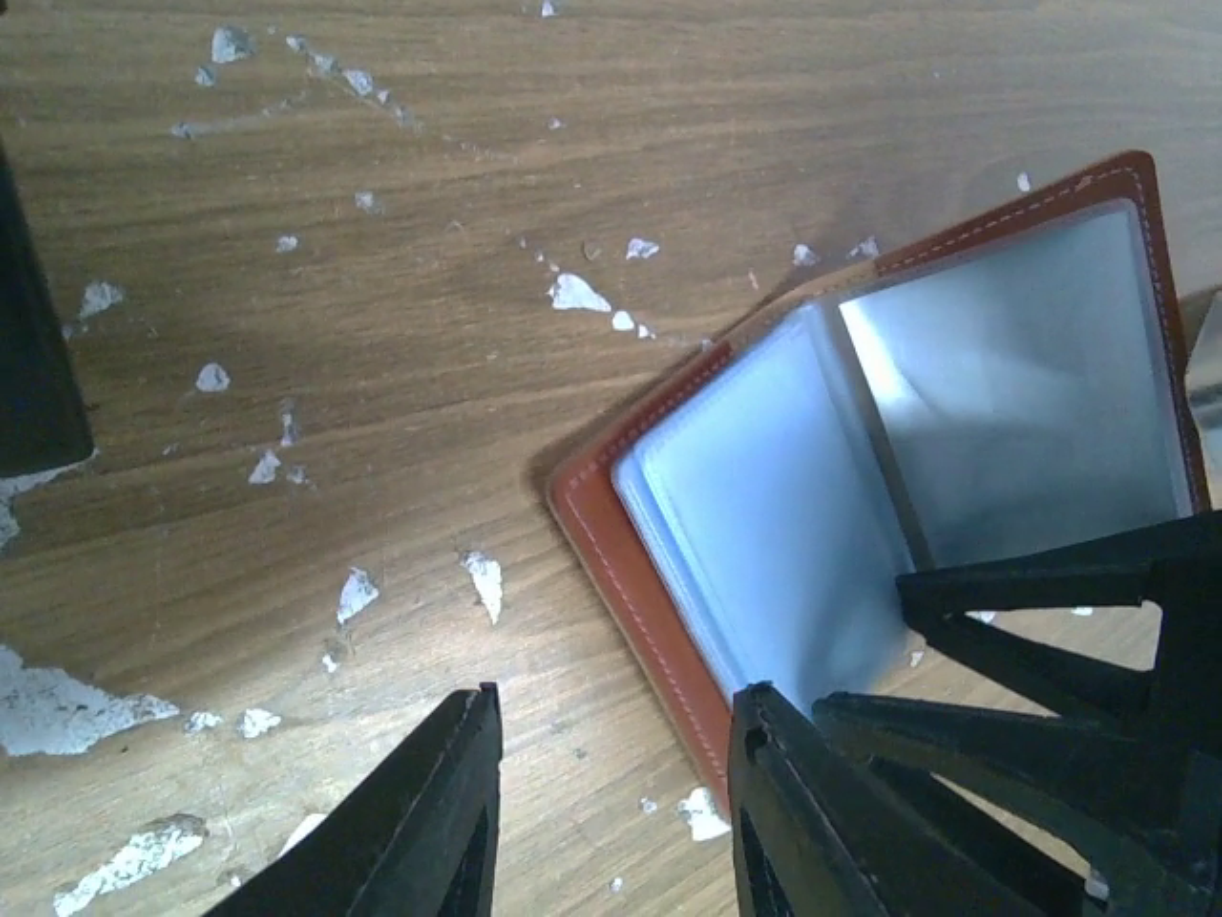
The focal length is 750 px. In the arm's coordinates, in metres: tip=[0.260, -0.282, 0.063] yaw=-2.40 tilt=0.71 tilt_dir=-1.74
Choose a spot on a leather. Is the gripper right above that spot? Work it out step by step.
Leather: pixel (583, 497)
Going straight down, the gripper lands at: (454, 644)
Gap right in the image ~ 0.024 m
Gap up in the image ~ 0.027 m
Image right, in the arm's axes = (cos(yaw), sin(yaw)) = (cos(-2.40), sin(-2.40)) = (-0.737, -0.675)
Image up, in the arm's axes = (-sin(yaw), cos(yaw)) = (0.675, -0.737)
Move = gap right * image right + gap up * image up = 0.024 * (-0.737, -0.675) + 0.027 * (0.675, -0.737) = (0.001, -0.036) m
Target = tip + move = (0.260, -0.282) + (0.001, -0.036) = (0.261, -0.318) m
Distance to move = sqrt(0.001**2 + (-0.036)**2) = 0.036 m
Lined up (within 0.02 m)? 0.036 >= 0.02, so no
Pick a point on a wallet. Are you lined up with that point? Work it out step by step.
Wallet: pixel (957, 400)
Going straight down, the gripper lands at: (454, 644)
Gap right in the image ~ 0.117 m
Gap up in the image ~ 0.046 m
Image right, in the arm's axes = (cos(yaw), sin(yaw)) = (cos(-2.40), sin(-2.40)) = (-0.737, -0.675)
Image up, in the arm's axes = (-sin(yaw), cos(yaw)) = (0.675, -0.737)
Move = gap right * image right + gap up * image up = 0.117 * (-0.737, -0.675) + 0.046 * (0.675, -0.737) = (-0.055, -0.113) m
Target = tip + move = (0.260, -0.282) + (-0.055, -0.113) = (0.205, -0.395) m
Distance to move = sqrt((-0.055)**2 + (-0.113)**2) = 0.126 m
Lined up (within 0.02 m)? 0.126 >= 0.02, so no
